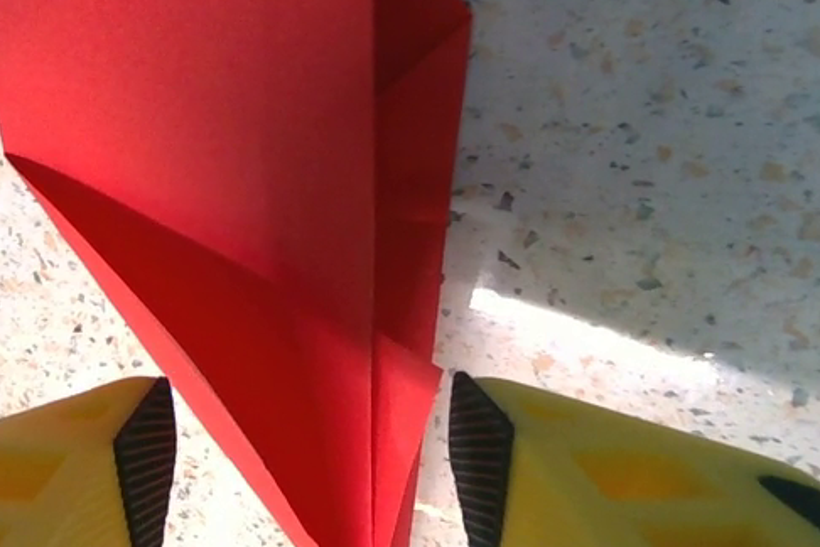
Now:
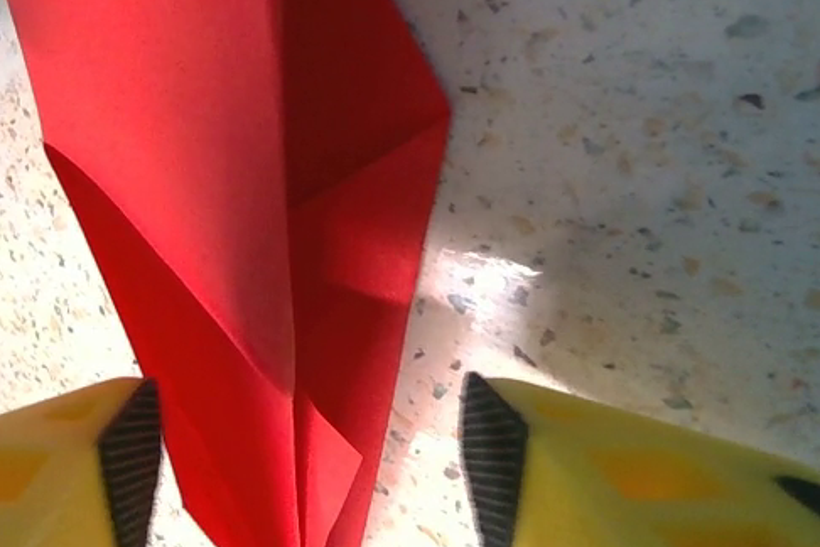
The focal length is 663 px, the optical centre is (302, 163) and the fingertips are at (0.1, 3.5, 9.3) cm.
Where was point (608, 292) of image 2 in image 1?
[589, 188]
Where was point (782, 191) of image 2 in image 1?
[743, 78]
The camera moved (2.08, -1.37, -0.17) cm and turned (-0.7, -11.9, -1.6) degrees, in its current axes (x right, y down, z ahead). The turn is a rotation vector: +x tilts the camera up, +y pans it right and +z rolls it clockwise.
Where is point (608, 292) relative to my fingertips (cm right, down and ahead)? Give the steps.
Match in image 1: (589, 188)
Lens distortion: small
Without the rotation = (589, 188) rotated by (0.7, 11.9, 1.6) degrees = (770, 194)
Shift in x = 770 - 608 = 162 px
Pixels from centre = 770 - 302 = 468 px
Depth = (focal length * move right - pixels from centre * move ahead) / shift = (663 * 2.08 - 468 * (-0.17)) / 162 = (1379.04 - (-79.56)) / 162 = 1458.6 / 162 = 9.0 cm
Right of the camera = (x - centre x) * depth / focal length = (608 - 302) * 9.0 / 663 = 4.2 cm
Down from the camera = (y - centre y) * depth / focal length = (292 - 163) * 9.0 / 663 = 1.8 cm
Offset = (right, down, depth) - fingertips = (4.2, 1.8, 9.0) - (0.1, 3.5, 9.3) = (4.1, -1.7, -0.3) cm
Between the fingers? maybe
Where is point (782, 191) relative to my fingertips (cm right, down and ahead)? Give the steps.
Match in image 1: (743, 78)
Lens distortion: small
Without the rotation = (743, 78) rotated by (0.7, 11.9, 1.6) degrees = (981, 70)
Shift in x = 981 - 782 = 199 px
Pixels from centre = 981 - 302 = 679 px
Depth = (focal length * move right - pixels from centre * move ahead) / shift = (663 * 2.08 - 679 * (-0.17)) / 199 = (1379.04 - (-115.43)) / 199 = 1494.47 / 199 = 7.5 cm
Right of the camera = (x - centre x) * depth / focal length = (782 - 302) * 7.5 / 663 = 5.4 cm
Down from the camera = (y - centre y) * depth / focal length = (191 - 163) * 7.5 / 663 = 0.3 cm
Offset = (right, down, depth) - fingertips = (5.4, 0.3, 7.5) - (0.1, 3.5, 9.3) = (5.3, -3.2, -1.8) cm
Between the fingers? no
